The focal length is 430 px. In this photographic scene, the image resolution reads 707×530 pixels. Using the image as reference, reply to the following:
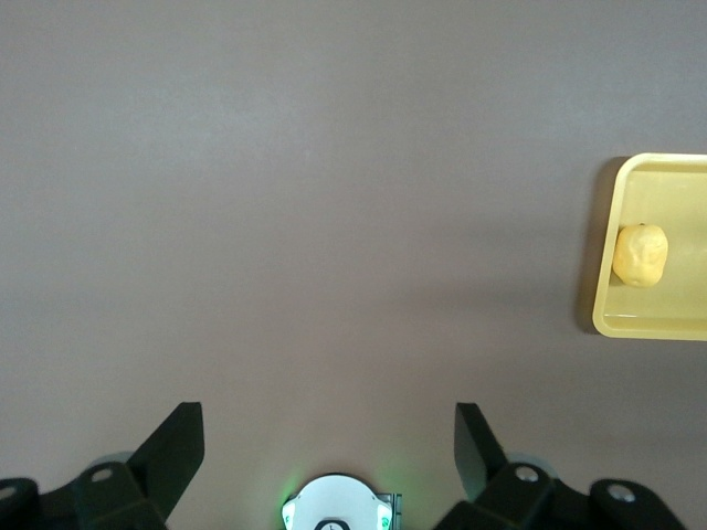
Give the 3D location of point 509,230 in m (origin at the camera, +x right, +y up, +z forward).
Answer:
(0.214, 0.055, 0.599)

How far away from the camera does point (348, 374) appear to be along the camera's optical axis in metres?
0.66

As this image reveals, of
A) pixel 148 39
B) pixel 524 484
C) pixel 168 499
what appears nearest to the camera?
pixel 524 484

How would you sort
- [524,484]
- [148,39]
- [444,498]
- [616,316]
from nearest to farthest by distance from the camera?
[524,484]
[148,39]
[616,316]
[444,498]

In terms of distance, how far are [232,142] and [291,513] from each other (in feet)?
1.95

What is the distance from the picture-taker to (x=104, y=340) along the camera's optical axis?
657 millimetres

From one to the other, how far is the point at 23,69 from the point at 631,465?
3.475 feet

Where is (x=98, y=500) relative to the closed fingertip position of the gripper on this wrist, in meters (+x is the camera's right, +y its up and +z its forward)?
(-0.047, 0.011, -0.070)

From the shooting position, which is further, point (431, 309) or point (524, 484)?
point (431, 309)

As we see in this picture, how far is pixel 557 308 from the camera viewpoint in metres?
0.62

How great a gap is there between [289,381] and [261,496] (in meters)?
0.22

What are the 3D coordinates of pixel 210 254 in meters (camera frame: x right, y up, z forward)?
(-0.212, 0.022, 0.620)

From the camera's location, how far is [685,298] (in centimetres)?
61.2

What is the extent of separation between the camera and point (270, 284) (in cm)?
62.7

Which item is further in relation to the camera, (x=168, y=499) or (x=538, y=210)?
(x=538, y=210)

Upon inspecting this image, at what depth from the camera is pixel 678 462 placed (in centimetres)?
66.5

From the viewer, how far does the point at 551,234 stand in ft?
1.96

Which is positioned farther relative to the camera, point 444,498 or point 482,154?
point 444,498

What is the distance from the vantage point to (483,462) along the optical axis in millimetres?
116

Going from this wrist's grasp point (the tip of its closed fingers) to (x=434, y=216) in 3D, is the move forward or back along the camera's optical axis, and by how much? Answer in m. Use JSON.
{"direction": "forward", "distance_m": 0.433}

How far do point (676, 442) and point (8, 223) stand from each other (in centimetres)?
106.1

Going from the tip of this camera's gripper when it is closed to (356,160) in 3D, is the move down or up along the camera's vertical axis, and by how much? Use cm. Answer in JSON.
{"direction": "up", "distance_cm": 21.1}

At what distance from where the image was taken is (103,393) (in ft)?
2.22

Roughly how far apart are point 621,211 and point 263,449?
644mm

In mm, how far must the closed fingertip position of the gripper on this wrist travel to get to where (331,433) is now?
551

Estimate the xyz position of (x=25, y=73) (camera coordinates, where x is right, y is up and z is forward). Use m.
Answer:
(-0.447, 0.265, 0.574)

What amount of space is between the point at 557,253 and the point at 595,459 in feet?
1.12
